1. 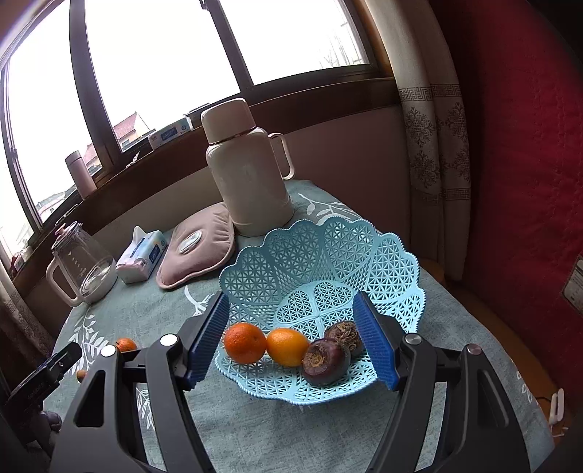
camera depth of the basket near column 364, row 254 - 24.9 cm
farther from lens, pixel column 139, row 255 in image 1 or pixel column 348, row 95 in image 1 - pixel column 348, row 95 in image 1
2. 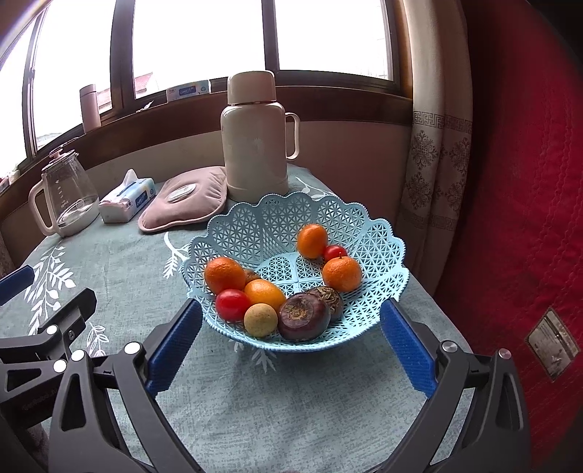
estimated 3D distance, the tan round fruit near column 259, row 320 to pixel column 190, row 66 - 80.5 cm
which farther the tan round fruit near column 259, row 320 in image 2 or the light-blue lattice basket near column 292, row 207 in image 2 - the light-blue lattice basket
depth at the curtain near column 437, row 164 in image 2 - 64.2 cm
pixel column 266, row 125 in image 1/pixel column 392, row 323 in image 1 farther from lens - pixel column 266, row 125 in image 1
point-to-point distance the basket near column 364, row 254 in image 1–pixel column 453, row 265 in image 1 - 87.6 cm
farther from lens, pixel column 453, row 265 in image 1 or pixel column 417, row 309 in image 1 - pixel column 453, row 265 in image 1
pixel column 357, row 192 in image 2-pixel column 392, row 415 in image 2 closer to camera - pixel column 392, row 415 in image 2
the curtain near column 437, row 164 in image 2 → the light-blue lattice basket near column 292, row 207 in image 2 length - 67.3 cm
